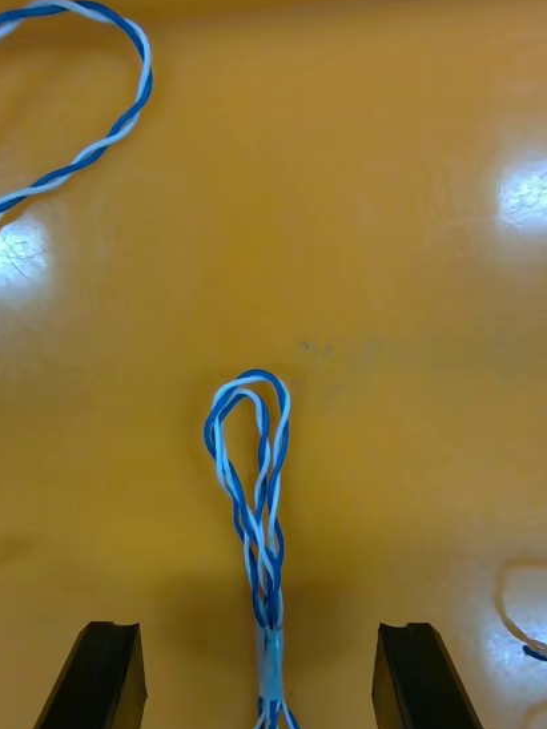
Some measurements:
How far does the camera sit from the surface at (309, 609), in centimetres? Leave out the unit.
11.5

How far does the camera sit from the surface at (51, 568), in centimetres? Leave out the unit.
11.2

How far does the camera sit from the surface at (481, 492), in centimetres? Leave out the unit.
11.1

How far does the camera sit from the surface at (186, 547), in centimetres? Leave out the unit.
11.2

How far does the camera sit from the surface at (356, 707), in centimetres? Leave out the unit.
12.1

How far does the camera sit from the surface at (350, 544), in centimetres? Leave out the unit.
11.2

